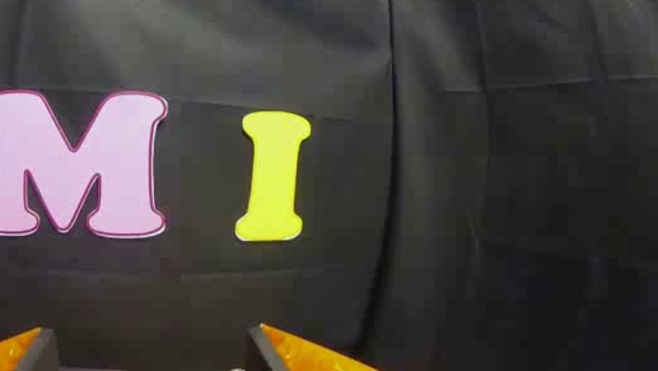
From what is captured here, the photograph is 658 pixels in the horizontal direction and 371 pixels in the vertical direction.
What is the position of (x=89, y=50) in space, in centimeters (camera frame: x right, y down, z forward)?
(-42.3, -29.2, 63.7)

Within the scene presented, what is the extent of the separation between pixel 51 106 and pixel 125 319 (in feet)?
1.631

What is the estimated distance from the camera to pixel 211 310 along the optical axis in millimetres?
806

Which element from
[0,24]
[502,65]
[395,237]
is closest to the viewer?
[0,24]

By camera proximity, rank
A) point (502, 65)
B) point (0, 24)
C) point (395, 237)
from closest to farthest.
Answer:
point (0, 24) → point (502, 65) → point (395, 237)

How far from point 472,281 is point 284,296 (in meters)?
0.433

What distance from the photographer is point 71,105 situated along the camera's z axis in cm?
62.8

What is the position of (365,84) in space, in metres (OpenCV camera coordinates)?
(0.102, -0.270, 0.993)

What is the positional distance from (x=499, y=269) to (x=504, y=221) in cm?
11.5

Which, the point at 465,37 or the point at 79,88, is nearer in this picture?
the point at 79,88

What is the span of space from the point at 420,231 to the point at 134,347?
700mm

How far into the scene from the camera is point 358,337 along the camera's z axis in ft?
3.431

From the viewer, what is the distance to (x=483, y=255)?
883 millimetres

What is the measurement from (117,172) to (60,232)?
0.169 m

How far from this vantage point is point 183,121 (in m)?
0.749

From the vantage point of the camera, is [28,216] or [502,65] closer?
[28,216]

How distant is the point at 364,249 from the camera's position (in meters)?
1.016

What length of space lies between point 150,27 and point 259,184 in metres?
0.422

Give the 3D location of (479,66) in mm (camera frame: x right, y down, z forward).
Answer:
(372, -287, 889)

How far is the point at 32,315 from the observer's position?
60.4cm

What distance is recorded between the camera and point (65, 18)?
0.604m

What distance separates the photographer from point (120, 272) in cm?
69.6
